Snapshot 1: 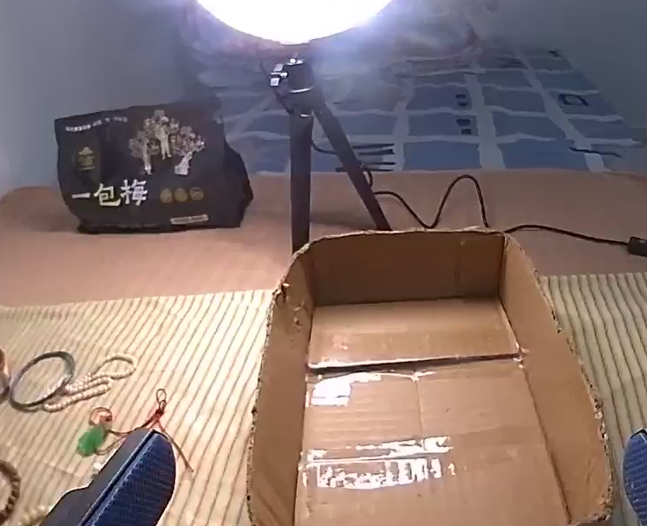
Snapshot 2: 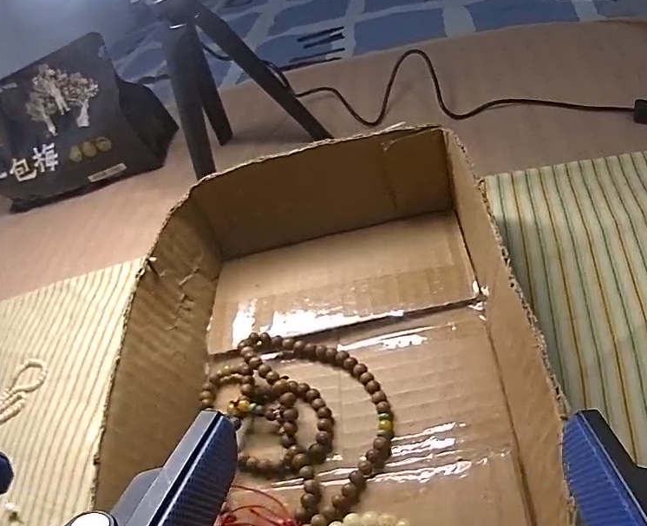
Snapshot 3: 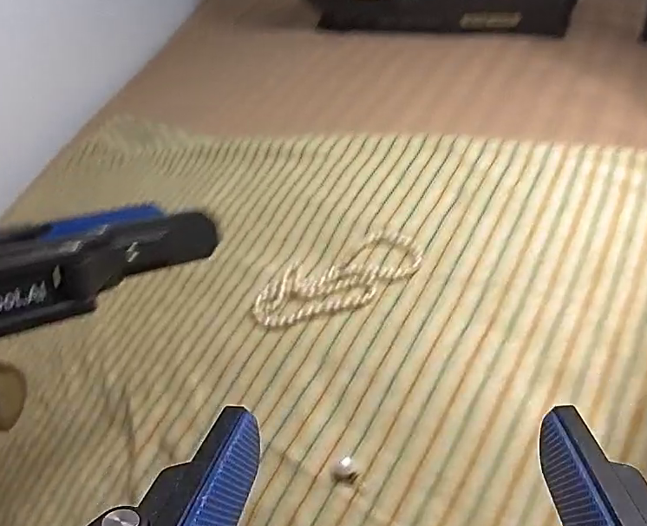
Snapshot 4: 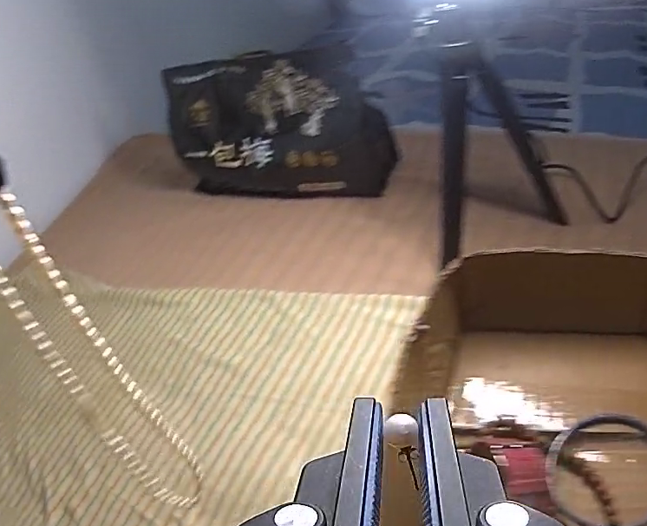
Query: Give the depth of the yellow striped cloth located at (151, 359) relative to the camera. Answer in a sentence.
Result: It's roughly 410 millimeters from the lens.
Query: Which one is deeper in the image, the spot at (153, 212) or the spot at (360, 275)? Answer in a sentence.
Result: The spot at (153, 212) is farther.
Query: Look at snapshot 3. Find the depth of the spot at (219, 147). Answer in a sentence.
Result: Its depth is about 386 millimeters.
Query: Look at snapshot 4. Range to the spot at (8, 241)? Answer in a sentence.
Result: Its depth is about 618 millimeters.
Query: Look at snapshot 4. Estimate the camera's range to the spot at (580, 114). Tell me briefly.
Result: Looks like 567 millimeters.
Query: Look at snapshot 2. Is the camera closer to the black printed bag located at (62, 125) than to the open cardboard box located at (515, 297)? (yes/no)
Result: No.
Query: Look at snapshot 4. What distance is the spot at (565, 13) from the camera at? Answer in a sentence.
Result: It's about 899 millimeters away.
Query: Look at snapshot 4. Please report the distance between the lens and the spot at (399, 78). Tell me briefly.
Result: Around 764 millimeters.
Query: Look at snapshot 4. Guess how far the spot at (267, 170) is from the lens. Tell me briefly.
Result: Maybe 538 millimeters.
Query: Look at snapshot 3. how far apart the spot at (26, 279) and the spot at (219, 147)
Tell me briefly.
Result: Roughly 276 millimeters in a straight line.
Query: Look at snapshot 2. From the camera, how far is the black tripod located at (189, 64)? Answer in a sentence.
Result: It's 360 millimeters away.
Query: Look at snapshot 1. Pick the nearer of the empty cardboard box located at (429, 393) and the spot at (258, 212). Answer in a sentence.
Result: That would be the empty cardboard box located at (429, 393).
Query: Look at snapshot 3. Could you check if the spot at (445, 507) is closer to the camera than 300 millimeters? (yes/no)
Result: Yes.
